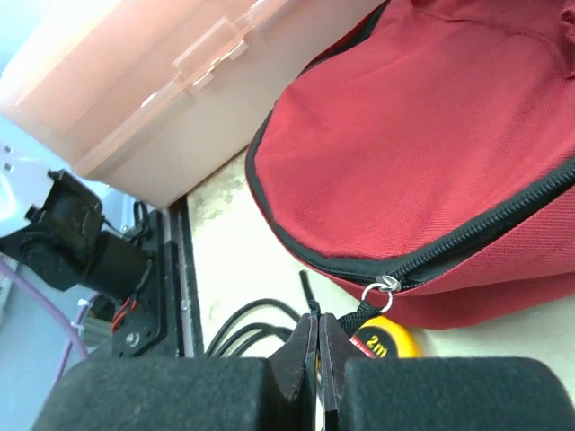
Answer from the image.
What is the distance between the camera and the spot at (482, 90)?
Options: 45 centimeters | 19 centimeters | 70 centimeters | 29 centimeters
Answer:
19 centimeters
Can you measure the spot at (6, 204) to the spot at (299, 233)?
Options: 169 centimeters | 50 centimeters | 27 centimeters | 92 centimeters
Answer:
27 centimeters
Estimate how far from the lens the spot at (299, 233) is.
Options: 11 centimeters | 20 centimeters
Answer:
20 centimeters
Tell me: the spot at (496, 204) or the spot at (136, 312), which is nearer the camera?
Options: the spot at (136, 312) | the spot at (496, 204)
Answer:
the spot at (496, 204)
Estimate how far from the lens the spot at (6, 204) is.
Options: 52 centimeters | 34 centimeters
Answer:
34 centimeters
